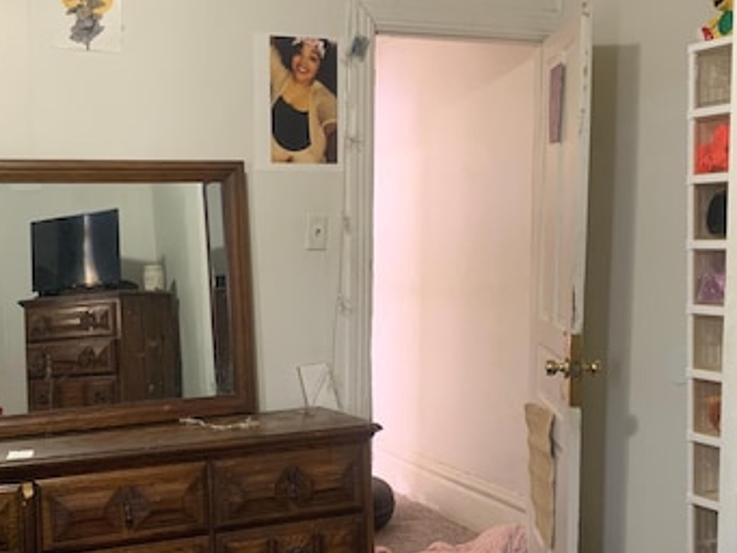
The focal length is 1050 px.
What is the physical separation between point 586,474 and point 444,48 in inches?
78.8

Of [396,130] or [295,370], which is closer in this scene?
[295,370]

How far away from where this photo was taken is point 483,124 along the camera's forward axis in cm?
448

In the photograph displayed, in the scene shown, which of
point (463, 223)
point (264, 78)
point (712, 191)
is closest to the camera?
point (712, 191)

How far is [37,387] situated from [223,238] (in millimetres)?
745

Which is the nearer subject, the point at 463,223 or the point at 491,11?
the point at 491,11

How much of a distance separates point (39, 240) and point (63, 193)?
0.16 m

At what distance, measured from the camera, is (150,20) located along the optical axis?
3284 millimetres

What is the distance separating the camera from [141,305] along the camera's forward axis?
10.6ft

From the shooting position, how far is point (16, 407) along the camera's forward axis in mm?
3047

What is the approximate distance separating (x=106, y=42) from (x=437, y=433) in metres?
2.57

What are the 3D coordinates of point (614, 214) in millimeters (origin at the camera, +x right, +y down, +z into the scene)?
(863, -214, 3751)

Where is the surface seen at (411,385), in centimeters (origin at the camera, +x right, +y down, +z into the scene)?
(21, 55, 527)

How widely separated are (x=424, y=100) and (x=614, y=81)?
4.48 feet

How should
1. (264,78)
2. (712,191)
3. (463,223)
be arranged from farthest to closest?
(463,223)
(264,78)
(712,191)

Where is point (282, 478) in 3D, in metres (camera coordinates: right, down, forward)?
(-0.25, 0.58, 3.00)

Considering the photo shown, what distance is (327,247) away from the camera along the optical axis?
11.6ft

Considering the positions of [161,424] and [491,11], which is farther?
[491,11]

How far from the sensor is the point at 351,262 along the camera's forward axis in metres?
3.57

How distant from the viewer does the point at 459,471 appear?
4.82 meters

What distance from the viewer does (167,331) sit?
3.27 metres

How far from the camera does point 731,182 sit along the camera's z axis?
2257 millimetres

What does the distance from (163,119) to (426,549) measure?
2.11m
